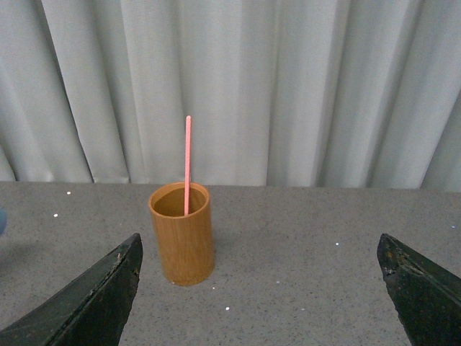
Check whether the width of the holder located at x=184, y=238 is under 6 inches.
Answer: yes
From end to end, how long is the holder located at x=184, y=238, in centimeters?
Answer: approximately 15.0 centimeters
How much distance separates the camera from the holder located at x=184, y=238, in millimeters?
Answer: approximately 369 millimeters
